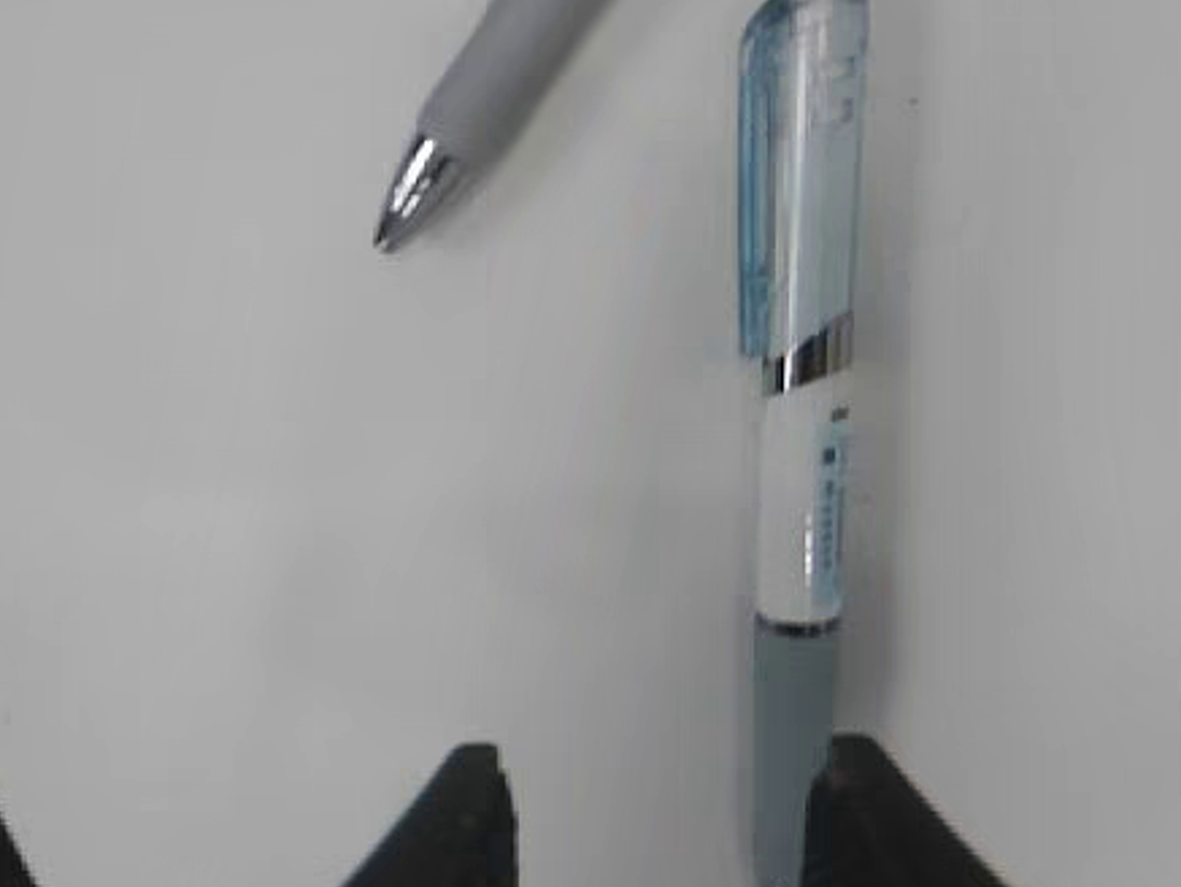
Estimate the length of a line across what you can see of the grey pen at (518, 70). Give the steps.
True size ≈ 1.1 cm
Opposite edges: (471, 39), (545, 89)
Size in pixels = √((545 - 471)² + (89 - 39)²) = 89 px
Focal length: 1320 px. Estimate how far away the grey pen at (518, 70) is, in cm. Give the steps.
Depth = focal length × true size / size in pixels = 1320 × 1.1 / 89 = 16.3 cm
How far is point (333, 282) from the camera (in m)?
0.187
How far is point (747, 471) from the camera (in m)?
0.187
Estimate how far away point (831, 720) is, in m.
0.189
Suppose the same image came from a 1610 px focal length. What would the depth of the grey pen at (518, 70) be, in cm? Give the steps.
Depth = focal length × true size / size in pixels = 1610 × 1.1 / 89 = 19.9 cm
